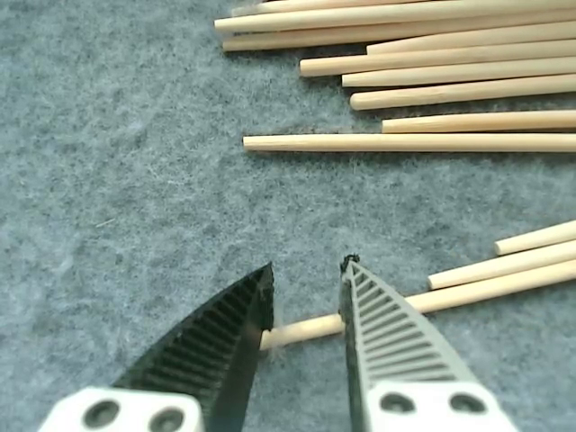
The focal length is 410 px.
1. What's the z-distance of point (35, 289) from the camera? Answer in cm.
13.9
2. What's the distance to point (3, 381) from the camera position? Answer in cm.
13.7
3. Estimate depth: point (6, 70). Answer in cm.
14.8
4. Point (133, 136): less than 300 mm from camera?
Yep
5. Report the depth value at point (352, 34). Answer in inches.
5.3
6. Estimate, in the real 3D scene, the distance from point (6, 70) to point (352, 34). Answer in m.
0.125
